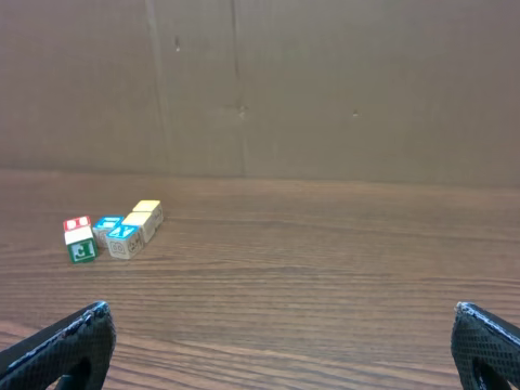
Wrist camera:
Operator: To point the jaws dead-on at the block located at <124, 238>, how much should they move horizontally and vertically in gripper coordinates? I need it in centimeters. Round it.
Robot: Move 19 centimeters to the left and 15 centimeters down.
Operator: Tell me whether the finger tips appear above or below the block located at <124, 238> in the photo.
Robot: In the photo, the finger tips are below the block located at <124, 238>.
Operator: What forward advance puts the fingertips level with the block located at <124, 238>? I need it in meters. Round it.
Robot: 0.29 meters or so.
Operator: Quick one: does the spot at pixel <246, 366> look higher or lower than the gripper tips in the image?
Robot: The spot at pixel <246, 366> is lower in the image.
